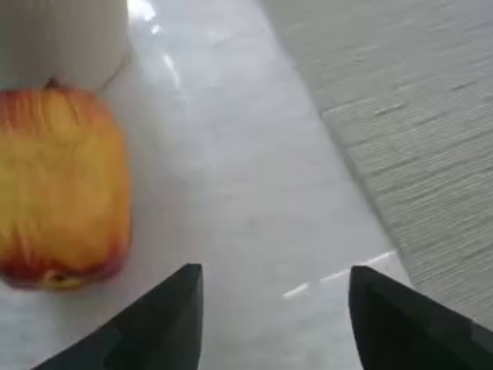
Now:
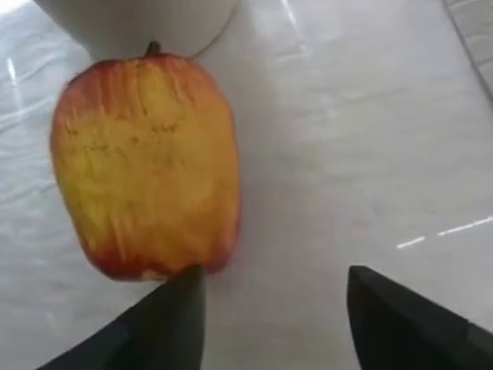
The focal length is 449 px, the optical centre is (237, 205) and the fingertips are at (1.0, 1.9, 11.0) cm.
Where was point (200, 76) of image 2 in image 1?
[98, 104]
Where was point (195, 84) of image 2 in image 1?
[93, 111]
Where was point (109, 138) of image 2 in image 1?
[16, 152]
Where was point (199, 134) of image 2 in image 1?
[97, 152]
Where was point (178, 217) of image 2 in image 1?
[80, 222]
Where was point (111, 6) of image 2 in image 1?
[14, 43]
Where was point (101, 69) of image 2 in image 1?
[7, 95]
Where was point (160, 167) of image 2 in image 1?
[62, 178]
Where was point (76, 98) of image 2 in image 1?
out of view
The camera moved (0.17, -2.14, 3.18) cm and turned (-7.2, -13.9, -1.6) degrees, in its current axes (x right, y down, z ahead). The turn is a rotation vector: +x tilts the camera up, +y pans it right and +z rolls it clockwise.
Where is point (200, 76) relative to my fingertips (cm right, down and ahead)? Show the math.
Match in image 1: (98, 104)
Lens distortion: small
Corrected for the turn = (98, 104) rotated by (7.2, 13.9, 1.6) degrees = (212, 46)
Disparity in y = 46 − 76 = -30 px
Pixels from centre = 46 − 205 = -159 px
Depth = (focal length × move down − pixels from centre × move ahead) / disparity = (449 × (-2.14) − (-159) × 3.18) / (-30) = (-960.86 − (-505.62)) / (-30) = -455.24 / (-30) = 15.2 cm
Right of the camera = (x − centre x) × depth / focal length = (200 − 237) × 15.2 / 449 = -1.3 cm
Down from the camera = (y − centre y) × depth / focal length = (76 − 205) × 15.2 / 449 = -4.4 cm
From the fingertips = (right, down, depth) − fingertips = (-1.3, -4.4, 15.2) − (1.0, 1.9, 11.0) = (-2.3, -6.3, 4.2) cm
Between the fingers? no
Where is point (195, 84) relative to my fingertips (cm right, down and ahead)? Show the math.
Match in image 1: (93, 111)
Lens distortion: small
Corrected for the turn = (93, 111) rotated by (7.2, 13.9, 1.6) degrees = (207, 53)
Disparity in y = 53 − 84 = -31 px
Pixels from centre = 53 − 205 = -152 px
Depth = (focal length × move down − pixels from centre × move ahead) / disparity = (449 × (-2.14) − (-152) × 3.18) / (-31) = (-960.86 − (-483.36)) / (-31) = -477.5 / (-31) = 15.4 cm
Right of the camera = (x − centre x) × depth / focal length = (195 − 237) × 15.4 / 449 = -1.4 cm
Down from the camera = (y − centre y) × depth / focal length = (84 − 205) × 15.4 / 449 = -4.2 cm
From the fingertips = (right, down, depth) − fingertips = (-1.4, -4.2, 15.4) − (1.0, 1.9, 11.0) = (-2.4, -6.1, 4.4) cm
Between the fingers? no
